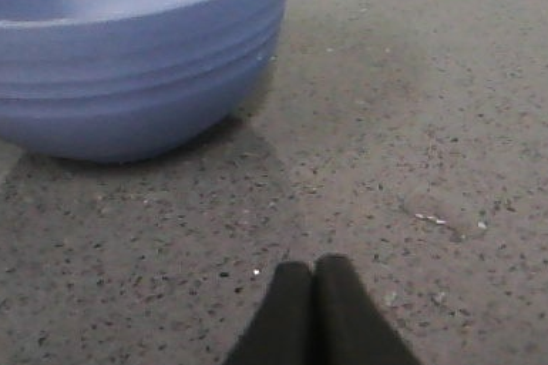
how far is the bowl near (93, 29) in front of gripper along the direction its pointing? ~4.2 inches
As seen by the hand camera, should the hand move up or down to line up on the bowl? Up
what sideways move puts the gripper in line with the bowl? Left 2.6 inches
